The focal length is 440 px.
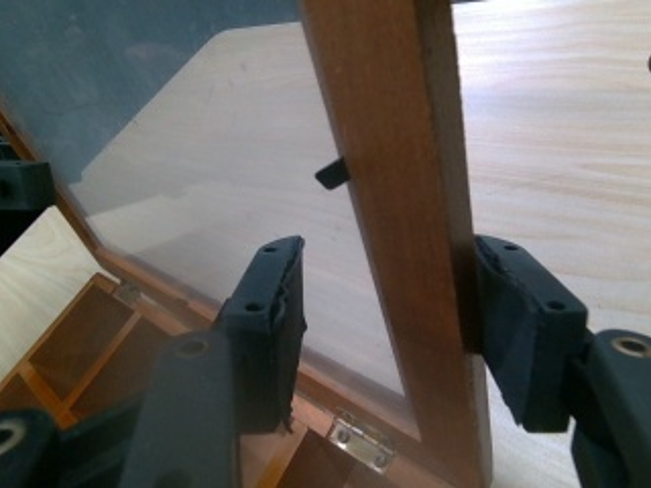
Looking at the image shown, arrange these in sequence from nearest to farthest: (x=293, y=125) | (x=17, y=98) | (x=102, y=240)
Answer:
(x=293, y=125)
(x=17, y=98)
(x=102, y=240)

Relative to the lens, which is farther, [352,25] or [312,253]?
[312,253]

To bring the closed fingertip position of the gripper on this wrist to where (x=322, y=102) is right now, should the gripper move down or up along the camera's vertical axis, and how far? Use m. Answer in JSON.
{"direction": "up", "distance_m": 0.032}

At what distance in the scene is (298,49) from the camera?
0.070 meters

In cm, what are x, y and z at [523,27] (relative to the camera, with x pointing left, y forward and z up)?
(-14.9, 32.3, 16.3)

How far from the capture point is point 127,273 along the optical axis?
0.832 feet

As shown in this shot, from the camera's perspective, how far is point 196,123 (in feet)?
0.347

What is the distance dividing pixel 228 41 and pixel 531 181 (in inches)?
8.16

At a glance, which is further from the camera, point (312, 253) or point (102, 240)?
point (102, 240)

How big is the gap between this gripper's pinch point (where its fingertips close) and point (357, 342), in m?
0.018

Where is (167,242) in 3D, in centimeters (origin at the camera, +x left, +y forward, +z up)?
(6.8, 19.4, 0.0)

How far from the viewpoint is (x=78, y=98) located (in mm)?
172

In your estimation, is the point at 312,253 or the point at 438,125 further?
the point at 312,253

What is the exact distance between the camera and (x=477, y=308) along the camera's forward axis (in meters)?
0.087

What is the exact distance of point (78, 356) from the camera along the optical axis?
0.907 feet

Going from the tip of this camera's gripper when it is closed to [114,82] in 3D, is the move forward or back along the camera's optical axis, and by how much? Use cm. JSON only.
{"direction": "forward", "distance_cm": 2.4}

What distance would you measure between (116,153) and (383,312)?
0.441ft

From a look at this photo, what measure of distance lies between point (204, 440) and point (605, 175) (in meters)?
0.241

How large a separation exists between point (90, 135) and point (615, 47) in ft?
0.996

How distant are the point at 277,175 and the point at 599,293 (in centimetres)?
16.8

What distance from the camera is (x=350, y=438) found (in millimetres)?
141

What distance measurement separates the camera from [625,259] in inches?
7.63

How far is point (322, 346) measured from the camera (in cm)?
13.9

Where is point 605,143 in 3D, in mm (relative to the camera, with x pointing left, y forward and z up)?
(-154, 234, 55)

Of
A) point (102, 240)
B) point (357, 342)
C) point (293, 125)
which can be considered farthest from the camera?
point (102, 240)

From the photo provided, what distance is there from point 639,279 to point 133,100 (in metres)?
0.210

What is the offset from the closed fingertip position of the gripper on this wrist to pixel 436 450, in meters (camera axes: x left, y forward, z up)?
(-0.014, 0.002, -0.045)
